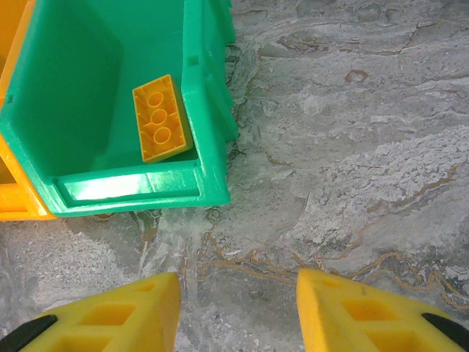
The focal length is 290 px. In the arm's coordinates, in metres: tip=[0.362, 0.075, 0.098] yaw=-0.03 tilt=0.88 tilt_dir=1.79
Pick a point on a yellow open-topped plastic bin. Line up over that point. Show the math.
Yellow open-topped plastic bin: pixel (22, 203)
Spot straight below the gripper: (278, 290)
Offset right in the picture ≈ -0.159 m
Offset up in the picture ≈ 0.055 m
Picture right, in the arm's axes = (cos(yaw), sin(yaw)) = (cos(-0.03), sin(-0.03)) = (1.000, -0.030)
Picture up, in the arm's axes = (-sin(yaw), cos(yaw)) = (0.030, 1.000)
Move = offset right × picture right + offset up × picture up = -0.159 × (1.000, -0.030) + 0.055 × (0.030, 1.000) = (-0.157, 0.060) m
New position = tip + move = (0.362, 0.075) + (-0.157, 0.060) = (0.205, 0.135) m
Distance to move = √((-0.157)² + 0.060²) = 0.168 m
Lined up to begin with (within 0.02 m)? 0.168 ≥ 0.02, so no
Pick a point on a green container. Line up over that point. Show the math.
Green container: pixel (90, 50)
Spot straight below the gripper: (278, 290)
Offset right in the picture ≈ -0.131 m
Offset up in the picture ≈ 0.180 m
Picture right, in the arm's axes = (cos(yaw), sin(yaw)) = (cos(-0.03), sin(-0.03)) = (1.000, -0.030)
Picture up, in the arm's axes = (-sin(yaw), cos(yaw)) = (0.030, 1.000)
Move = offset right × picture right + offset up × picture up = -0.131 × (1.000, -0.030) + 0.180 × (0.030, 1.000) = (-0.126, 0.184) m
New position = tip + move = (0.362, 0.075) + (-0.126, 0.184) = (0.236, 0.259) m
Distance to move = √((-0.126)² + 0.184²) = 0.223 m
Lined up to begin with (within 0.02 m)? 0.223 ≥ 0.02, so no
